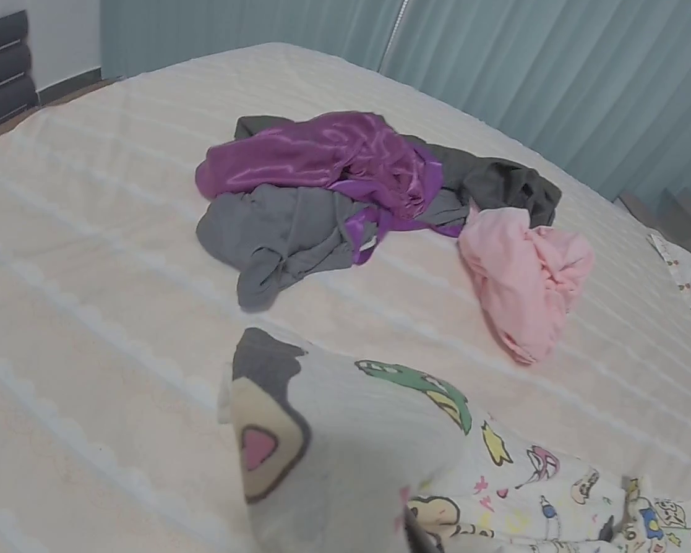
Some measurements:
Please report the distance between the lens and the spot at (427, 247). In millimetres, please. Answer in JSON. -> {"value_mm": 406}
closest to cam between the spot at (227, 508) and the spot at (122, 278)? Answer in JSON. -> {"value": "spot at (227, 508)"}
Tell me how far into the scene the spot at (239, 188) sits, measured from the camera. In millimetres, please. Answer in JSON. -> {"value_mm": 318}
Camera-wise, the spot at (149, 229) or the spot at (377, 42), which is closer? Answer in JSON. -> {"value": "spot at (149, 229)"}
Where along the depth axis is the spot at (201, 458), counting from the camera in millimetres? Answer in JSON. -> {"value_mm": 179}
